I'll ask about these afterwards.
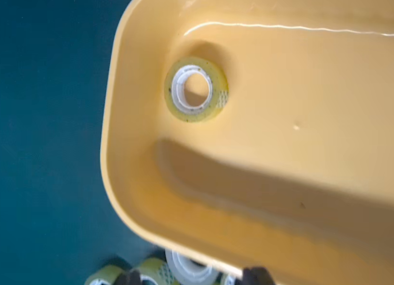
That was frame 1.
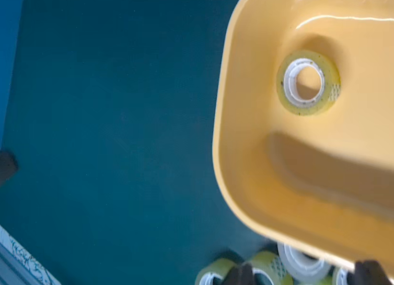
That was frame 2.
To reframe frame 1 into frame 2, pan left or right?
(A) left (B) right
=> A
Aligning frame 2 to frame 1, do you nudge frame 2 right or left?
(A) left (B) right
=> A
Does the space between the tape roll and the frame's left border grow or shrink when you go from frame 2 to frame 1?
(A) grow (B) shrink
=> B
